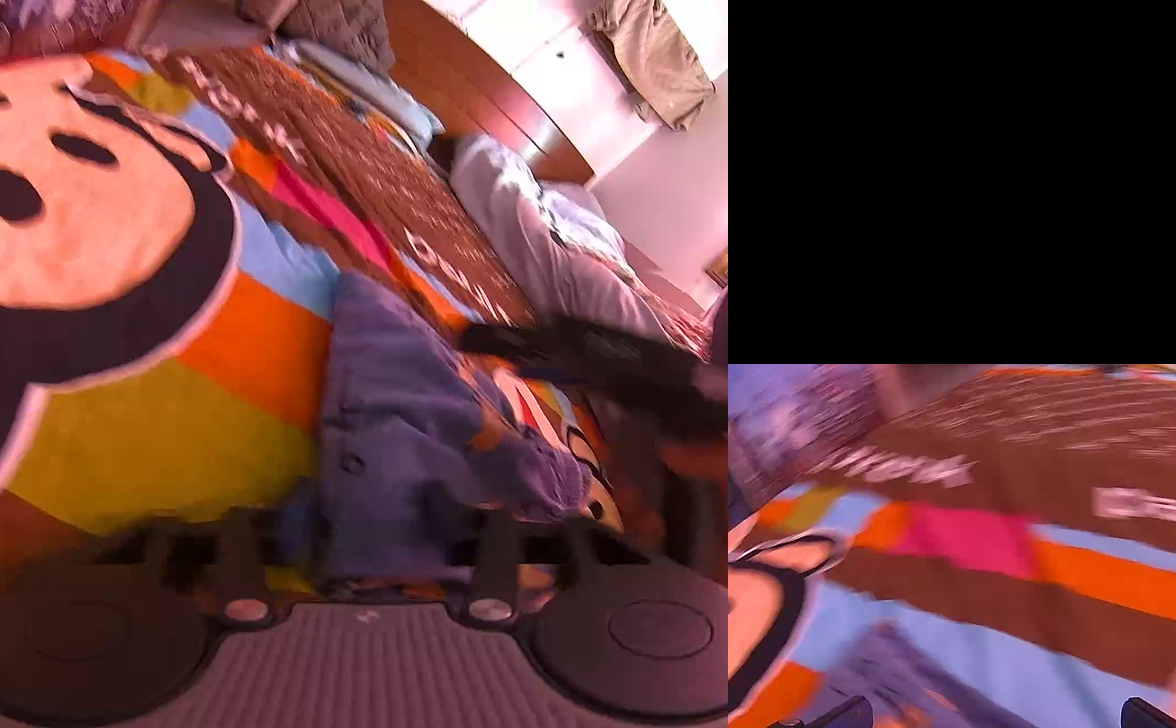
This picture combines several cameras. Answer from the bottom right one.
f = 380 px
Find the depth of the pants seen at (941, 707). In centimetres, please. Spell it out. twenty-two centimetres
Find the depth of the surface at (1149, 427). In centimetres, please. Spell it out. fifty-nine centimetres
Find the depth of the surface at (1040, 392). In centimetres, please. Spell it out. eighty-three centimetres
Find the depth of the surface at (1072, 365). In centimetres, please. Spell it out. one hundred twelve centimetres
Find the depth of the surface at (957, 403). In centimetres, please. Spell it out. seventy-nine centimetres
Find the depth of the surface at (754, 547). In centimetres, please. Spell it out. forty-two centimetres
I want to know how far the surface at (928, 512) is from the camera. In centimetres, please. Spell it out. forty-three centimetres
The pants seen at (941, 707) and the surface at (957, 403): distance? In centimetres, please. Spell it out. seventy centimetres
